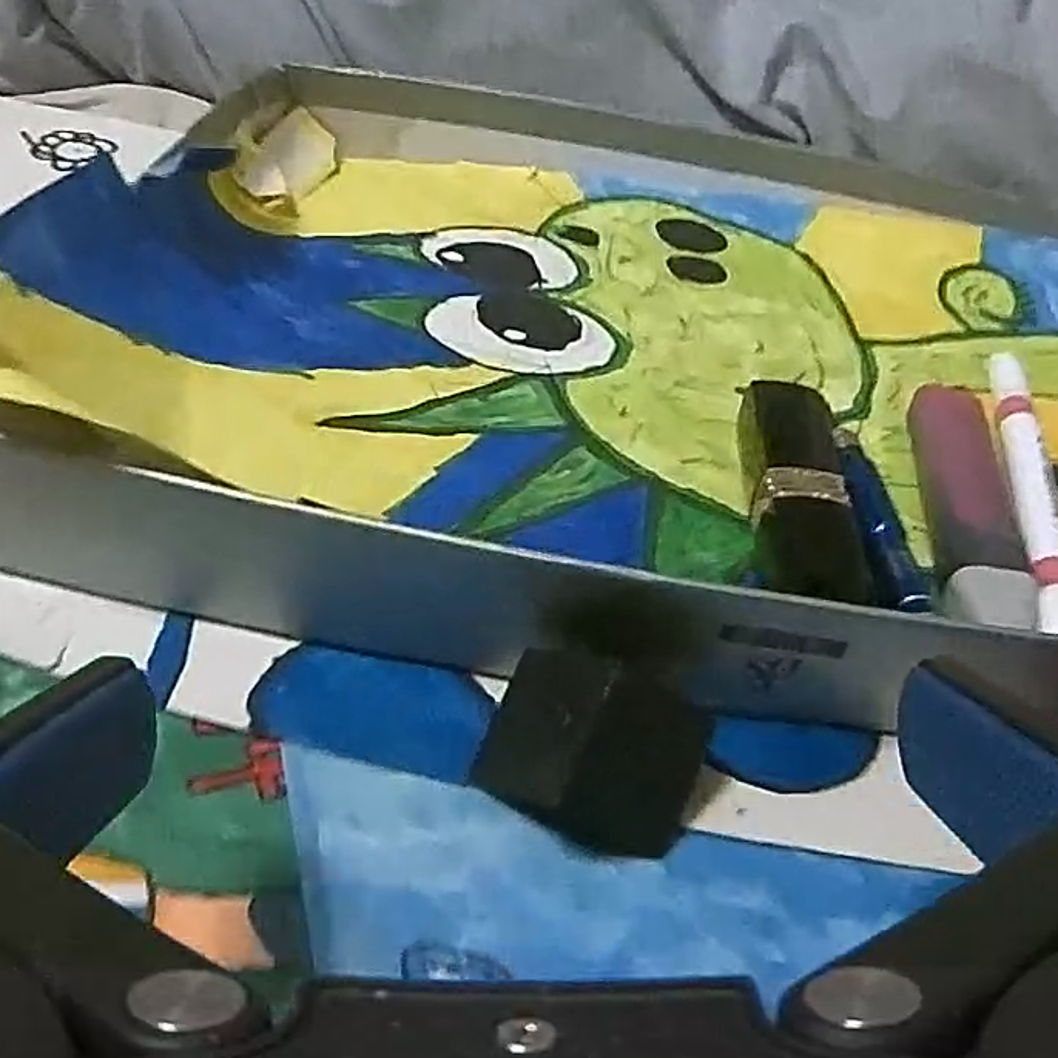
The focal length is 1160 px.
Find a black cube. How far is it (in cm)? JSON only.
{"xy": [594, 750], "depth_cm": 18.7}
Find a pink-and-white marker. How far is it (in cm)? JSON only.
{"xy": [1015, 415], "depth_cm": 31.2}
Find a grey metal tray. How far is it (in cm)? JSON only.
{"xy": [47, 498], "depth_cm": 20.7}
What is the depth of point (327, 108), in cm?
42.0
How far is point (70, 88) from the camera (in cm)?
46.1
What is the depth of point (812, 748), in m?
0.214
